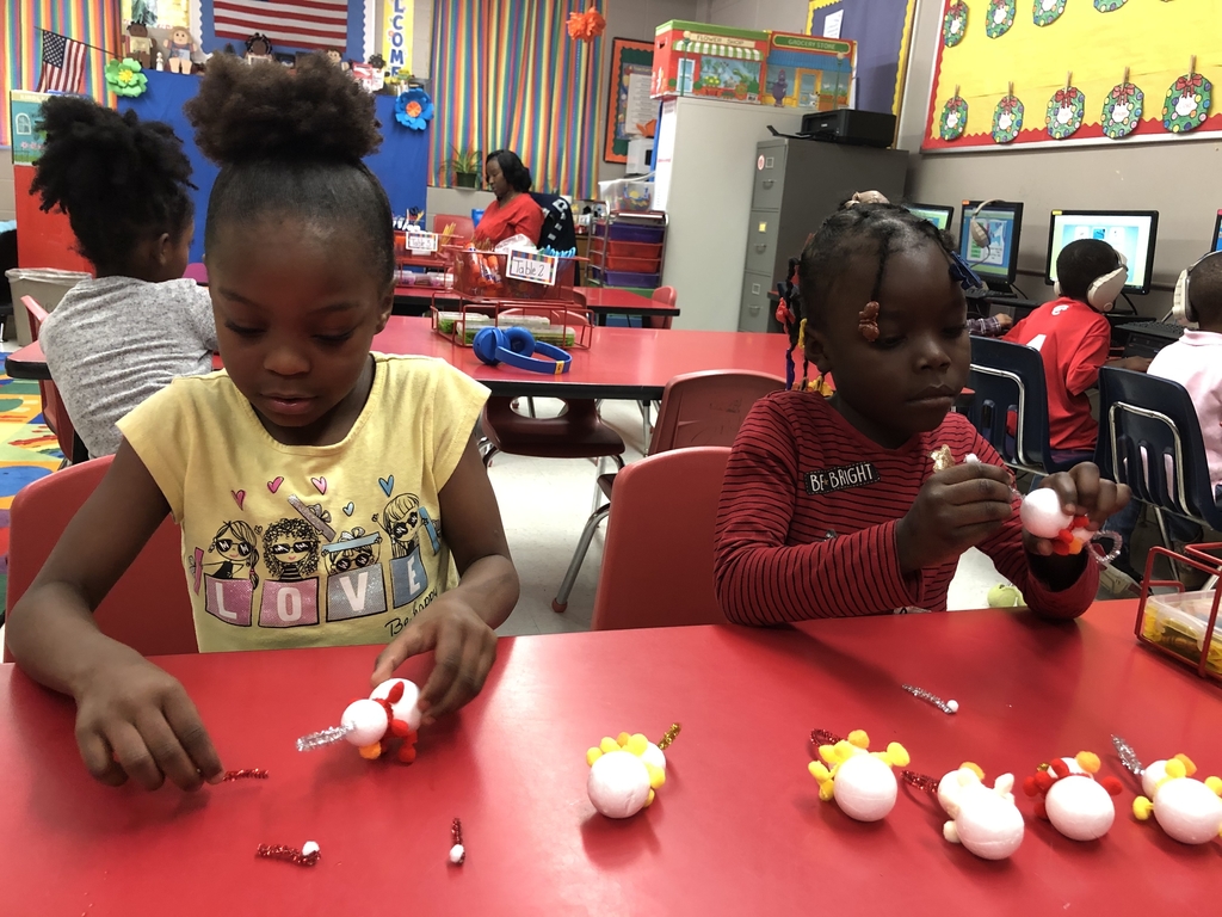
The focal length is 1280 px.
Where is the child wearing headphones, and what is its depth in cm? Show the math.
Location: (1077, 342)
Opposite edges: (1062, 463), (1086, 239)
Span in pixels = sqrt((1086 - 1062)**2 + (463 - 239)**2) = 225 px
Actual span ~ 61.8 cm
Depth = focal length * actual span / span in pixels = 1280 * 61.8 / 225 = 351.6 cm
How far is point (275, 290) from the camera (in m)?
1.308
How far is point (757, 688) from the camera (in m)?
1.252
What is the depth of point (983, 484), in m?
1.232
